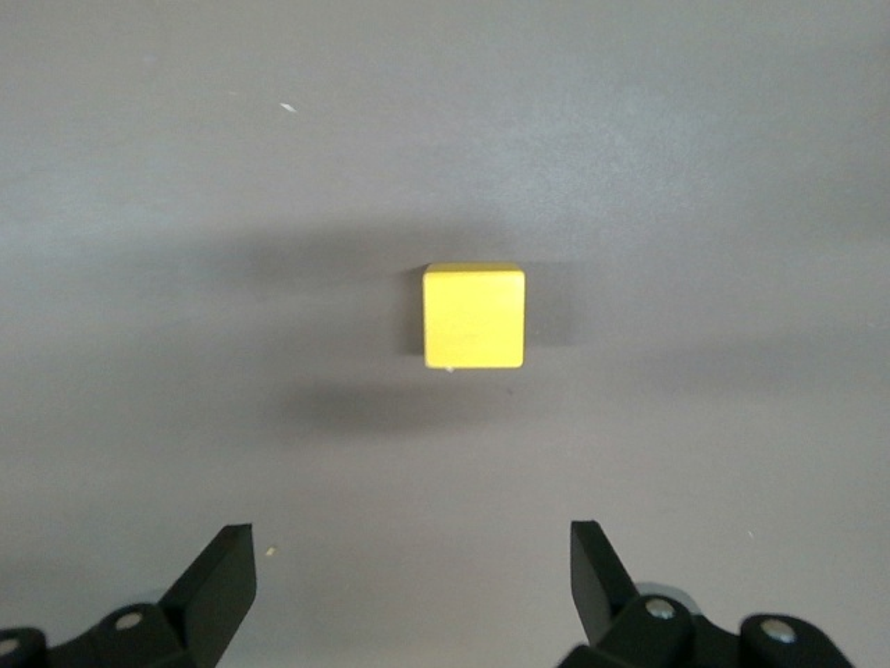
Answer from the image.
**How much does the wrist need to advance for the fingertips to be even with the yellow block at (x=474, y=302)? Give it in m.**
Roughly 0.113 m.

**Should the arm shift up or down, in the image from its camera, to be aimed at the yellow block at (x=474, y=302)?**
Head up to aim at the yellow block at (x=474, y=302).

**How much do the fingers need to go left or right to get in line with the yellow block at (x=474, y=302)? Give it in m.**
Probably 0.025 m right.

